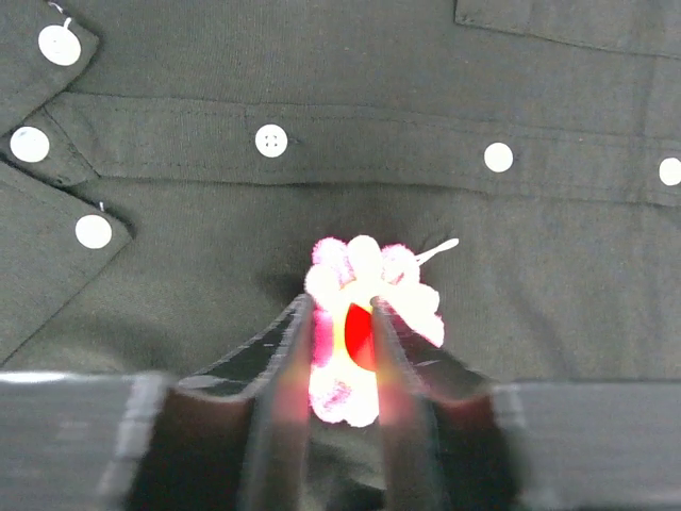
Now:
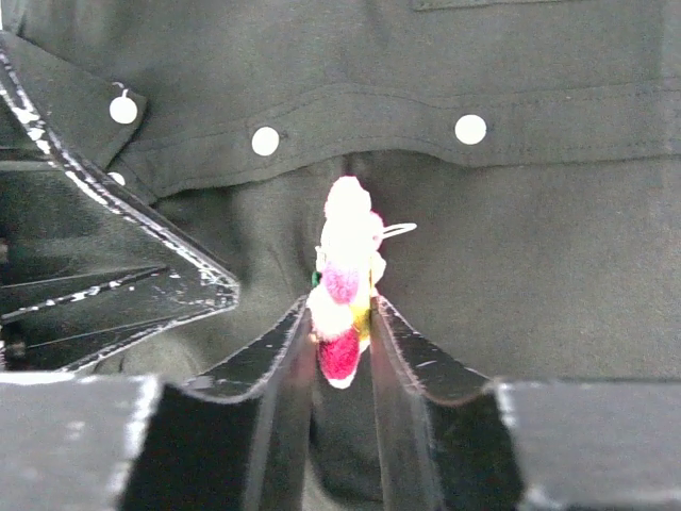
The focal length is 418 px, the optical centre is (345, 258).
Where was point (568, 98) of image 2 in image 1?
[581, 140]
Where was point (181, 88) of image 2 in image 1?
[152, 41]
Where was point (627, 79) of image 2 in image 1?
[625, 131]
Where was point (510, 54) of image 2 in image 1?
[536, 87]
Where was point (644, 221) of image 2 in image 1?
[626, 262]
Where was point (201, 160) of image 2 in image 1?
[178, 144]
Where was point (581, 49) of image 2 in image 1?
[593, 96]
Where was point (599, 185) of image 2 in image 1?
[596, 226]
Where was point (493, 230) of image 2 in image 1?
[507, 262]
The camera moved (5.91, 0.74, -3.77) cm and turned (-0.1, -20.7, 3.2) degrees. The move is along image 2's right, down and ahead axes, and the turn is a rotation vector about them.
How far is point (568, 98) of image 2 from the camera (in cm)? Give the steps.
Same point in image 1: (581, 140)
Lens distortion: small
Corrected for the turn = (581, 140) rotated by (0.1, 20.7, -3.2) degrees = (835, 74)
Parallax in x = 835 − 568 = 267 px
Pixels from centre = 835 − 345 = 490 px
Depth = (focal length × move right − pixels from centre × move ahead) / parallax = (418 × 5.91 − 490 × (-3.77)) / 267 = (2470.38 − (-1847.3)) / 267 = 4317.68 / 267 = 16.2 cm
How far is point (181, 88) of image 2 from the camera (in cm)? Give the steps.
Same point in image 1: (152, 41)
Lens distortion: small
Corrected for the turn = (152, 41) rotated by (0.1, 20.7, -3.2) degrees = (305, 67)
Parallax in x = 305 − 181 = 124 px
Pixels from centre = 305 − 345 = -40 px
Depth = (focal length × move right − pixels from centre × move ahead) / parallax = (418 × 5.91 − (-40) × (-3.77)) / 124 = (2470.38 − 150.8) / 124 = 2319.58 / 124 = 18.7 cm
